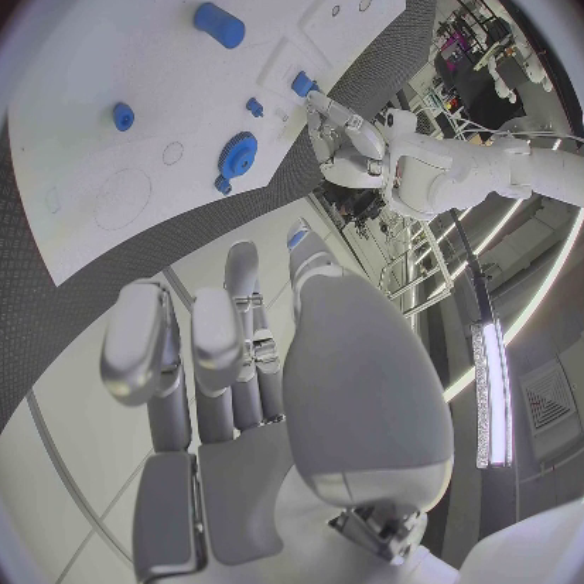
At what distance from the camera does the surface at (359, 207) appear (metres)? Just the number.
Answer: 1.829
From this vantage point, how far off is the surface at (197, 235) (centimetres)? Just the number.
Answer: 33.3
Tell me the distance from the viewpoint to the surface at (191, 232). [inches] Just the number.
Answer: 12.1
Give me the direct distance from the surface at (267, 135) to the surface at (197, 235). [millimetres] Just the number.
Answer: 193
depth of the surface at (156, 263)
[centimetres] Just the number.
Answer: 27.4
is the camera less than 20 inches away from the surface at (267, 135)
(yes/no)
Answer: yes
